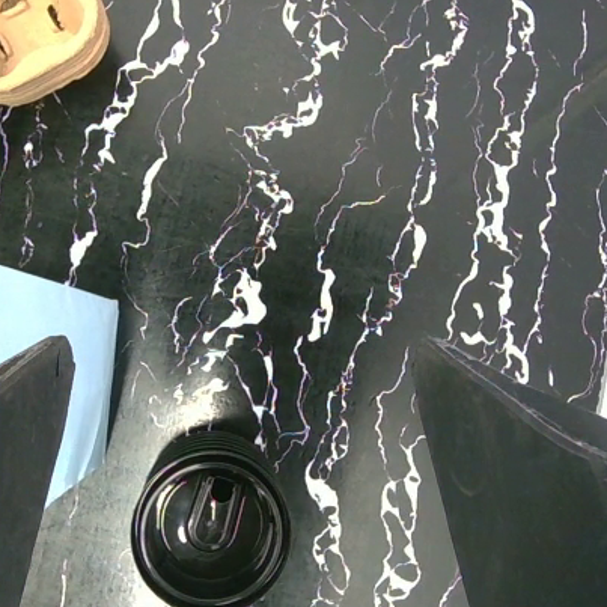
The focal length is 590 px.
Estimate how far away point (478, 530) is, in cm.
10.9
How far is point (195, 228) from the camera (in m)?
0.42
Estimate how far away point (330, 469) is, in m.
0.41
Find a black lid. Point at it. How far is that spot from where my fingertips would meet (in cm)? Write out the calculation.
Where the fingertips would meet: at (241, 351), depth ≈ 14.9 cm
Black lid: at (210, 524), depth ≈ 33.9 cm
Ahead = object depth − fingertip depth = 33.9 − 14.9 = 19.0 cm
Right of the fingertips ≈ -2.0 cm
Down from the fingertips ≈ 12.5 cm
Straight-line distance = √(ahead² + right² + down²) = √(19.0² + (-2.0)² + 12.5²) = 22.8 cm
